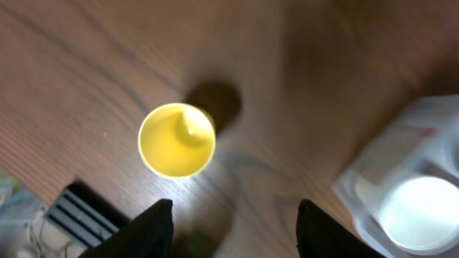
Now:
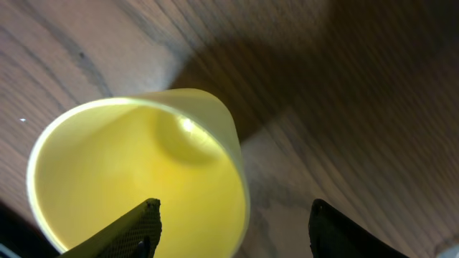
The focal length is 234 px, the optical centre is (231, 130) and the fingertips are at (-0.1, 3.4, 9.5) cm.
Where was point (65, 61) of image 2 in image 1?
[128, 101]
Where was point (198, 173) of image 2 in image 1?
[194, 151]
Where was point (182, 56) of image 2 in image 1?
[185, 93]
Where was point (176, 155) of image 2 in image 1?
[184, 142]
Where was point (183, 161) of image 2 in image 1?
[187, 145]
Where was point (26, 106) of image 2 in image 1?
[107, 126]
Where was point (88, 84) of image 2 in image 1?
[140, 111]
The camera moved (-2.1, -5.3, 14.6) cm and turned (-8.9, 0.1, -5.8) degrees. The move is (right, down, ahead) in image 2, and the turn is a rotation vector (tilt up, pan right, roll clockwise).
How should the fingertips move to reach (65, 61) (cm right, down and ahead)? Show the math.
Match in image 1: (128, 101)
Lens distortion: small
Without the rotation = (128, 101) rotated by (8.9, -0.1, 5.8) degrees = (129, 52)
Shift in x = 129 − 65 = 64 px
Pixels from centre = 129 − 231 = -102 px
Depth = (focal length × move right − pixels from centre × move ahead) / shift = (234 × (-2.1) − (-102) × 14.6) / 64 = (-491.4 − (-1489.2)) / 64 = 997.8 / 64 = 15.6 cm
Right of the camera = (x − centre x) × depth / focal length = (65 − 231) × 15.6 / 234 = -11.1 cm
Down from the camera = (y − centre y) × depth / focal length = (61 − 130) × 15.6 / 234 = -4.6 cm
From the fingertips = (right, down, depth) − fingertips = (-11.1, -4.6, 15.6) − (-0.1, 3.4, 9.5) = (-11.0, -8.0, 6.1) cm
Between the fingers? no
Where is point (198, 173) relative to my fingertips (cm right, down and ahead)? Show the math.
Match in image 1: (194, 151)
Lens distortion: small
Without the rotation = (194, 151) rotated by (8.9, -0.1, 5.8) degrees = (194, 111)
Shift in y = 111 − 173 = -62 px
Pixels from centre = 111 − 130 = -19 px
Depth = (focal length × move down − pixels from centre × move ahead) / shift = (234 × (-5.3) − (-19) × 14.6) / (-62) = (-1240.2 − (-277.4)) / (-62) = -962.8 / (-62) = 15.5 cm
Right of the camera = (x − centre x) × depth / focal length = (198 − 231) × 15.5 / 234 = -2.2 cm
Down from the camera = (y − centre y) × depth / focal length = (173 − 130) × 15.5 / 234 = 2.8 cm
From the fingertips = (right, down, depth) − fingertips = (-2.2, 2.8, 15.5) − (-0.1, 3.4, 9.5) = (-2.1, -0.6, 6.0) cm
Between the fingers? no
